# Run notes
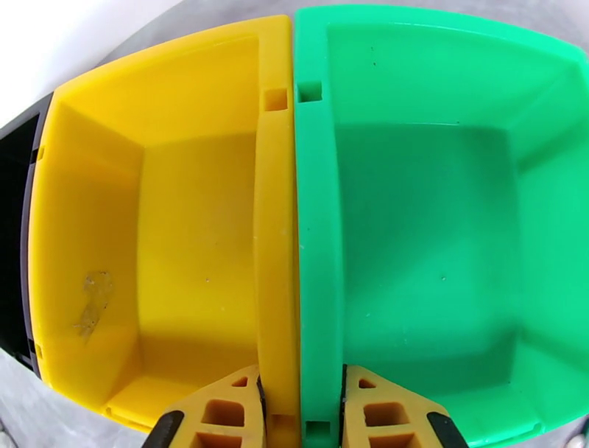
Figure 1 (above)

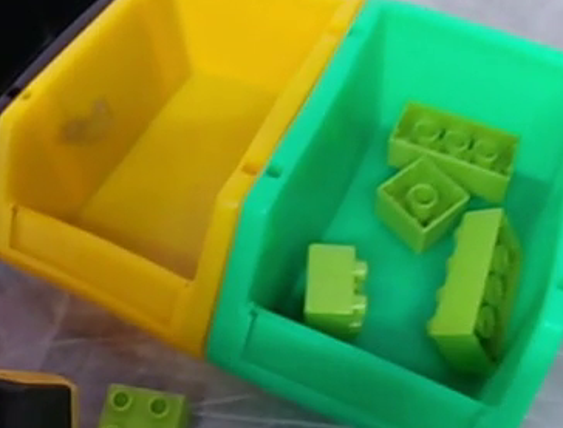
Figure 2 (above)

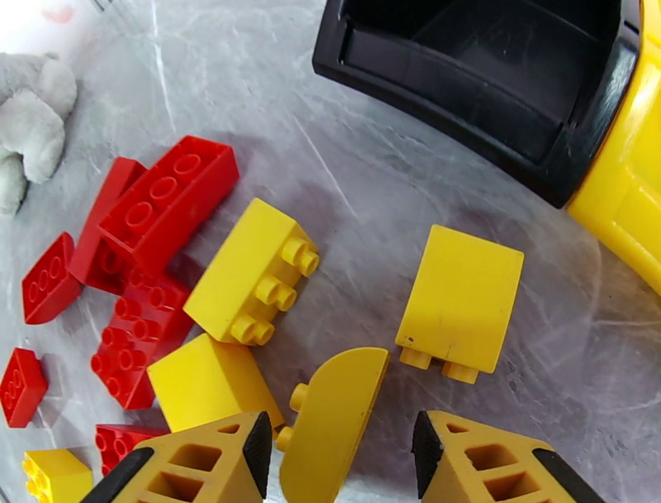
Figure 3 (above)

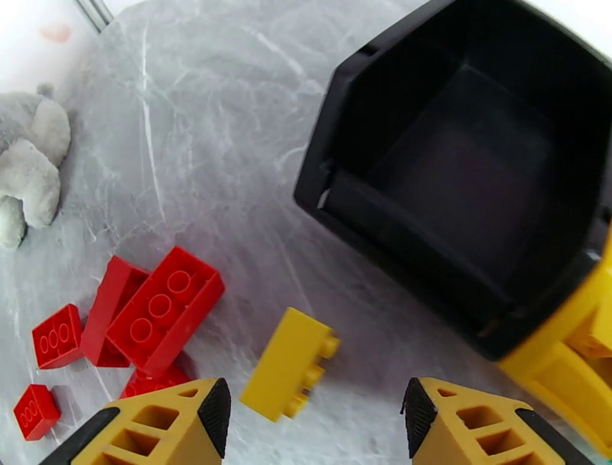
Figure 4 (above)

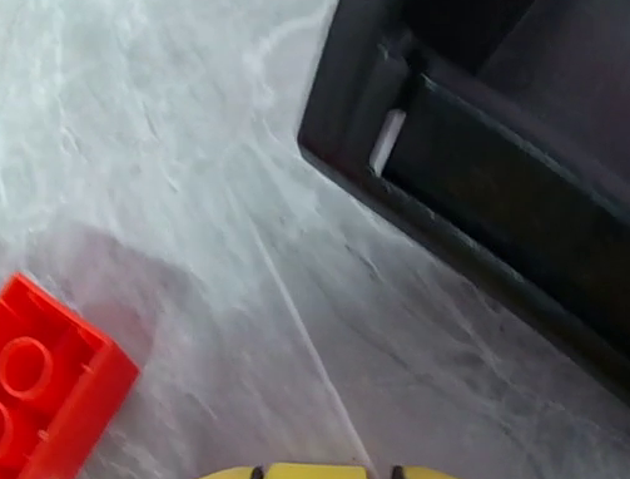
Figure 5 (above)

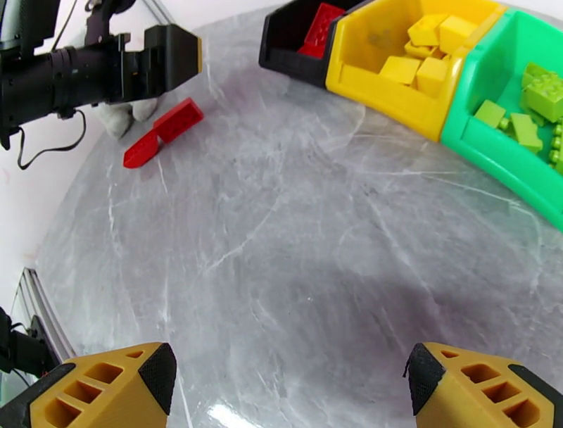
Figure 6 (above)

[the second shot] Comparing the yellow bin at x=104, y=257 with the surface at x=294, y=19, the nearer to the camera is the yellow bin at x=104, y=257.
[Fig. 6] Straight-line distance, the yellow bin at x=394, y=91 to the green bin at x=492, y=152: 9.0 centimeters.
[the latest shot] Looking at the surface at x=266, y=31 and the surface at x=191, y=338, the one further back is the surface at x=266, y=31.
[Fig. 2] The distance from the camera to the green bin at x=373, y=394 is 22.5 centimeters.
